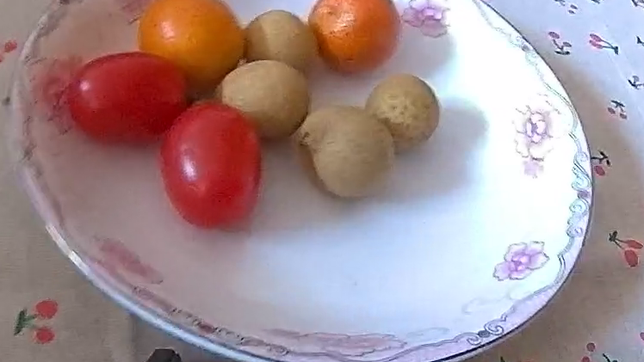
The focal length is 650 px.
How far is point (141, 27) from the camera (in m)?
0.205
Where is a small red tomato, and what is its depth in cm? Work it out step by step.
Position in the image: (211, 152)
Opposite edges: (210, 101), (210, 227)
Apparent span = 227 - 101 = 126 px
Real span ~ 3.6 cm
Depth = focal length * real span / apparent span = 650 * 3.6 / 126 = 18.6 cm
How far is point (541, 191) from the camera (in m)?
0.201
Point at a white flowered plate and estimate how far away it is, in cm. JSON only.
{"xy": [417, 277], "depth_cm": 19.2}
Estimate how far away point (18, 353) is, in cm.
16.3
